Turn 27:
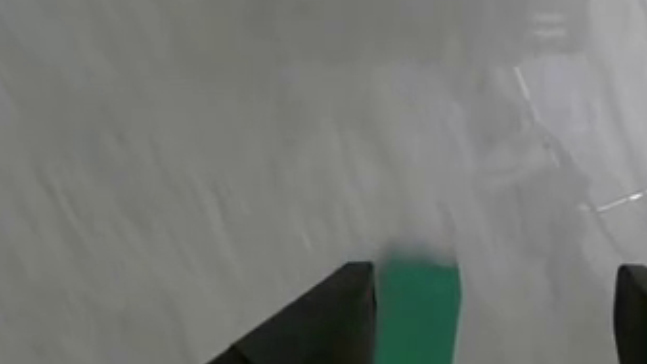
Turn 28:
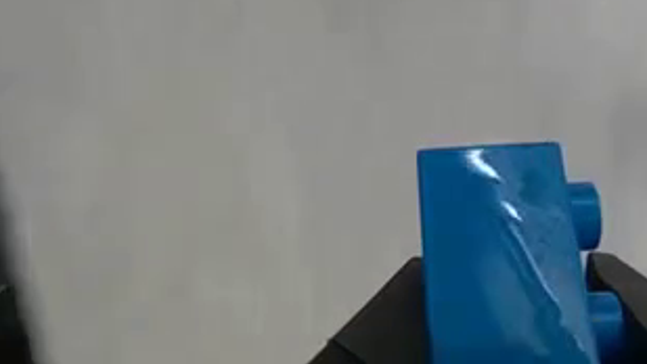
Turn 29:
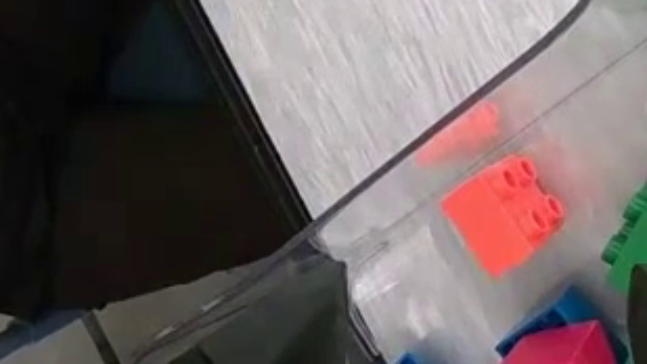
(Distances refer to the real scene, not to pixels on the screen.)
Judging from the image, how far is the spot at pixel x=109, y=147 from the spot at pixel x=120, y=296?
7.5 inches.

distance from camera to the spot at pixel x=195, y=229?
30.4 inches.

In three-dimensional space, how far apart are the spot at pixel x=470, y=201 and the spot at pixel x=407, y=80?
2.5 inches.

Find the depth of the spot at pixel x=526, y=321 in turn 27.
8.7 inches.

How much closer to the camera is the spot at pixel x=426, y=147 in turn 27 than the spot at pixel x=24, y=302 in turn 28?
8.0 inches.

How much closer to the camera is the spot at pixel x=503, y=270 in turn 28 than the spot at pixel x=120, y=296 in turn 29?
31.2 inches.

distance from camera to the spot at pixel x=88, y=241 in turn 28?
14.4 inches.

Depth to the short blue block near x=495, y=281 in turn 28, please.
2.9 inches.

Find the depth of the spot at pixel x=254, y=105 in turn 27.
7.9 inches.

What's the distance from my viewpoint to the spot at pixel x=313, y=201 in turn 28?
11.2 inches.

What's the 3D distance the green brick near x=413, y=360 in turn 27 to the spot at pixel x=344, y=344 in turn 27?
5.6 inches.

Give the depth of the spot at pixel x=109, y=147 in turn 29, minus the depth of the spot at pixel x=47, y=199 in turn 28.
16.2 inches.

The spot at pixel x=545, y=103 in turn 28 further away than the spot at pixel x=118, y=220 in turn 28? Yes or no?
No.

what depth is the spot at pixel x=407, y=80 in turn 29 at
10.5 inches.

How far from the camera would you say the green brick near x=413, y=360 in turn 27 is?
8.3 inches.

